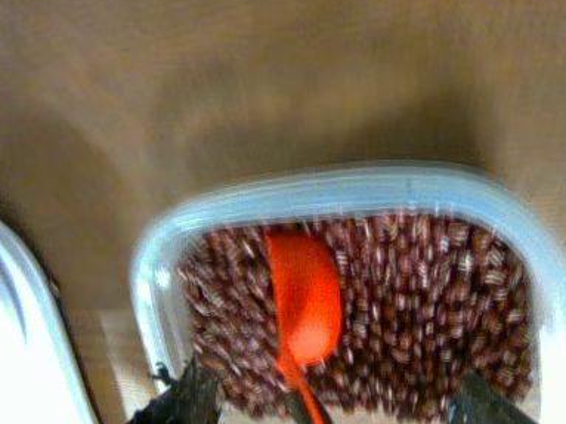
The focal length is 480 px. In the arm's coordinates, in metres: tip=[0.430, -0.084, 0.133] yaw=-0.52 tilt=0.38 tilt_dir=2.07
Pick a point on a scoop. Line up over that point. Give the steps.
Scoop: at (305, 278)
Spot straight below the gripper: (420, 257)
Offset right in the picture ~ -0.043 m
Offset up in the picture ~ -0.011 m
Picture right, in the arm's axes = (cos(yaw), sin(yaw)) = (cos(-0.52), sin(-0.52)) = (0.868, -0.497)
Picture up, in the arm's axes = (-sin(yaw), cos(yaw)) = (0.497, 0.868)
Move = offset right * picture right + offset up * picture up = -0.043 * (0.868, -0.497) + (-0.011) * (0.497, 0.868) = (-0.043, 0.012) m
New position = tip + move = (0.430, -0.084) + (-0.043, 0.012) = (0.387, -0.072) m
Length of the move = sqrt((-0.043)**2 + 0.012**2) = 0.045 m
Lined up already (within 0.02 m)? 0.045 >= 0.02, so no
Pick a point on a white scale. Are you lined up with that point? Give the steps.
White scale: at (19, 421)
Spot straight below the gripper: (420, 257)
Offset right in the picture ~ -0.281 m
Offset up in the picture ~ -0.163 m
Picture right, in the arm's axes = (cos(yaw), sin(yaw)) = (cos(-0.52), sin(-0.52)) = (0.868, -0.497)
Picture up, in the arm's axes = (-sin(yaw), cos(yaw)) = (0.497, 0.868)
Move = offset right * picture right + offset up * picture up = -0.281 * (0.868, -0.497) + (-0.163) * (0.497, 0.868) = (-0.325, -0.002) m
New position = tip + move = (0.430, -0.084) + (-0.325, -0.002) = (0.105, -0.086) m
Length of the move = sqrt((-0.325)**2 + (-0.002)**2) = 0.325 m
Lined up (within 0.02 m)? 0.325 >= 0.02, so no
